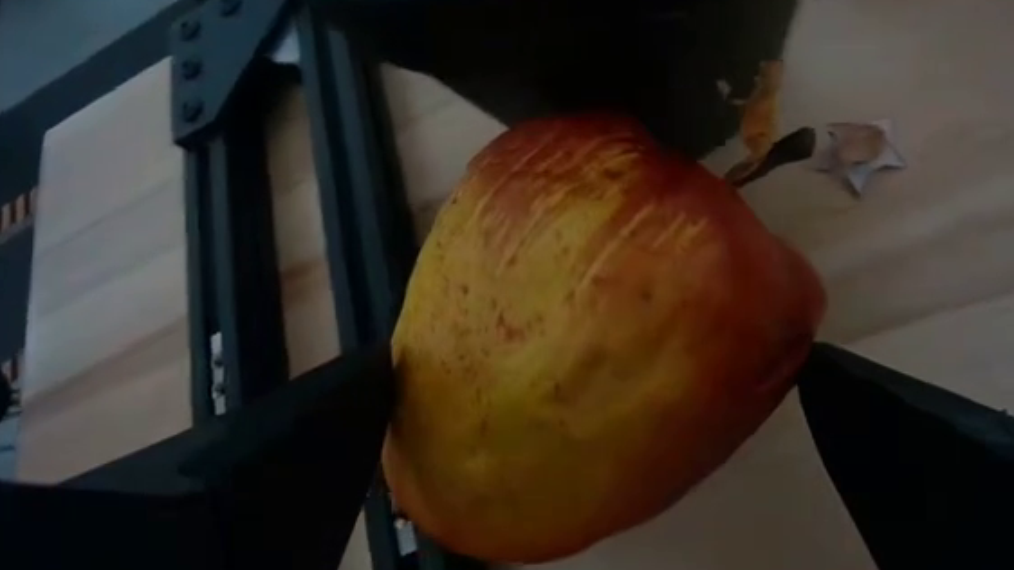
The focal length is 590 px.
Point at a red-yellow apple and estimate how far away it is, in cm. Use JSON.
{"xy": [589, 334], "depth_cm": 8.5}
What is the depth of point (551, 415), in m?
0.086
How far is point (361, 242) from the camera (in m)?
0.184
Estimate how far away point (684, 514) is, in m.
0.139
